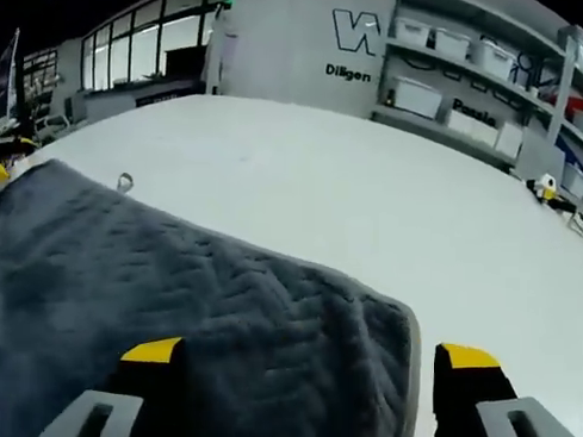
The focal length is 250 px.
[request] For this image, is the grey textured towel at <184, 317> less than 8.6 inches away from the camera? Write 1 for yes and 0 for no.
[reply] 1
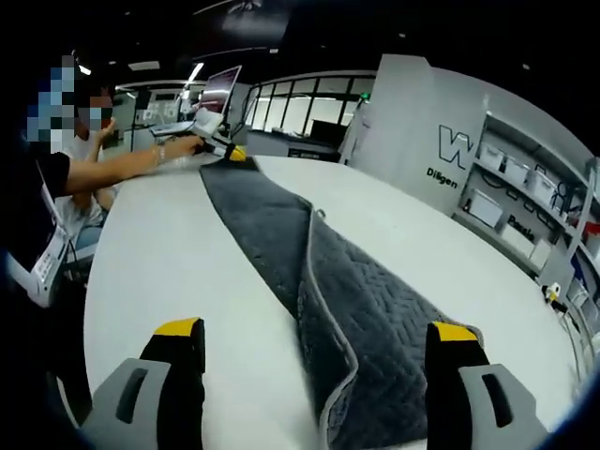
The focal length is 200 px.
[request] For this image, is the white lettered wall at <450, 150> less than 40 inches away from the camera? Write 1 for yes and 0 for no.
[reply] 0
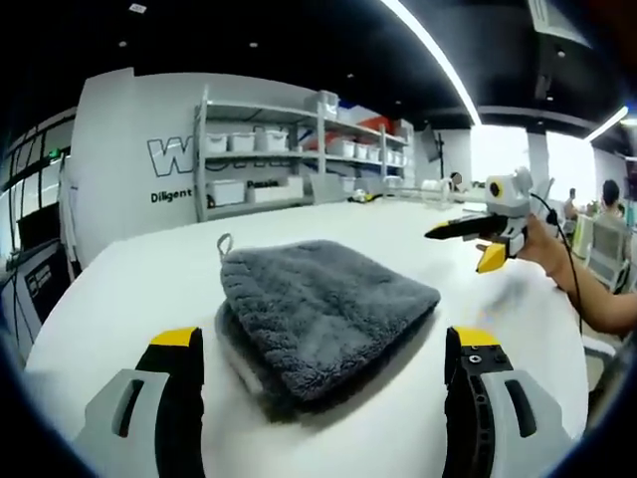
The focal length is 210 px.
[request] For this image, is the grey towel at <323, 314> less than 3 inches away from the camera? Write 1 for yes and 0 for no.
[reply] 0
